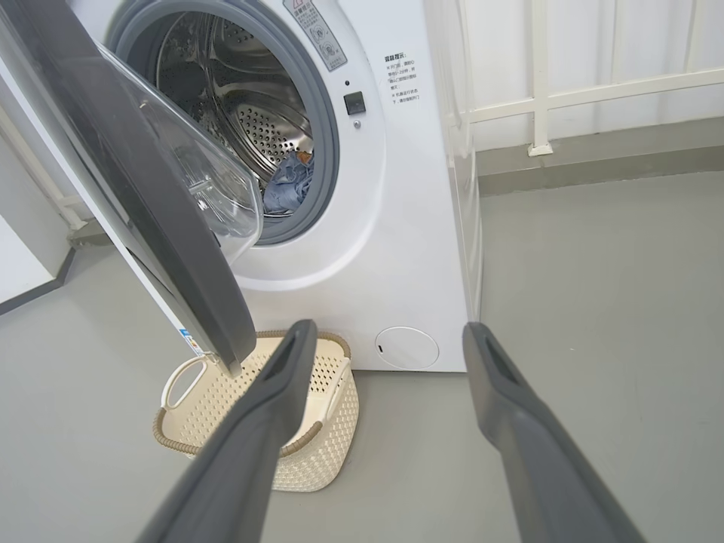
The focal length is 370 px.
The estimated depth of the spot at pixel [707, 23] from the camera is 84.3 centimetres.
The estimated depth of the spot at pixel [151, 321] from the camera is 107.7 centimetres.
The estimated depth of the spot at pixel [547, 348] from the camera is 60.3 centimetres.
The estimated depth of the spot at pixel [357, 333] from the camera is 59.7 centimetres.
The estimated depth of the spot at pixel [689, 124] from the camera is 101.6 centimetres.
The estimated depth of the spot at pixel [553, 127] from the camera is 112.0 centimetres.
